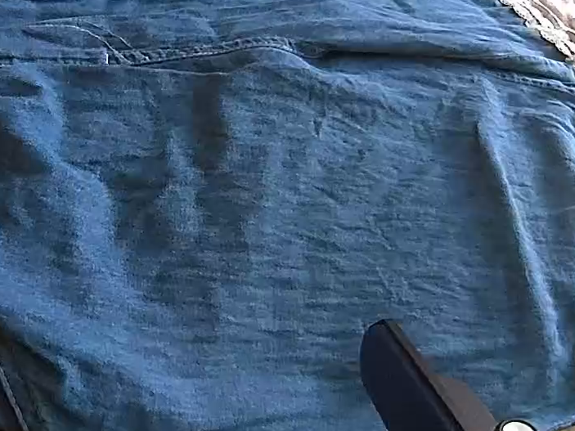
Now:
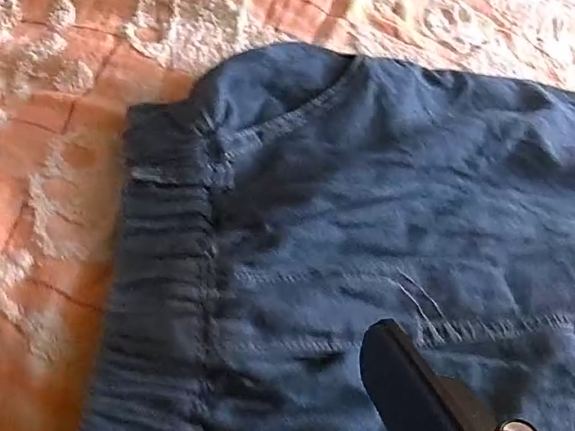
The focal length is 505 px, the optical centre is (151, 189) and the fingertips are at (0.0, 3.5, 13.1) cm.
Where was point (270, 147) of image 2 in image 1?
out of view
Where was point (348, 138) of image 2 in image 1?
out of view
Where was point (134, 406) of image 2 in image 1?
out of view
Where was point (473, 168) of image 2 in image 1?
out of view
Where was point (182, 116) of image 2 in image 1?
out of view
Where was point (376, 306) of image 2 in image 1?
[62, 44]
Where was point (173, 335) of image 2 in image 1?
out of view
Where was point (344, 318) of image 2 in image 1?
[25, 48]
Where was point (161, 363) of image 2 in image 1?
out of view
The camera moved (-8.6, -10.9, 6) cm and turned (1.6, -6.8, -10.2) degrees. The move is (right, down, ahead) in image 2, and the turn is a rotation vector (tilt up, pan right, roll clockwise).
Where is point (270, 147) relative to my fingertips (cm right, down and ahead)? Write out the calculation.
Match in image 1: out of view, so can't triangulate
Depth by eye ≈ 20.3 cm
Right of the camera = (x - centre x) * depth / focal length = (270 - 151) * 20.3 / 505 = 4.8 cm
Down from the camera = (y - centre y) * depth / focal length = (147 - 189) * 20.3 / 505 = -1.7 cm
Offset = (right, down, depth) - fingertips = (4.8, -1.7, 20.3) - (0.0, 3.5, 13.1) = (4.8, -5.2, 7.2) cm
Between the fingers? no
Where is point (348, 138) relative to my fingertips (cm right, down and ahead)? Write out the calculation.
Match in image 1: out of view, so can't triangulate
Depth by eye ≈ 21.0 cm
Right of the camera ≈ 8.6 cm
Down from the camera ≈ -2.3 cm
Offset = (right, down, depth) - fingertips = (8.6, -2.3, 21.0) - (0.0, 3.5, 13.1) = (8.6, -5.8, 7.9) cm
Between the fingers? no
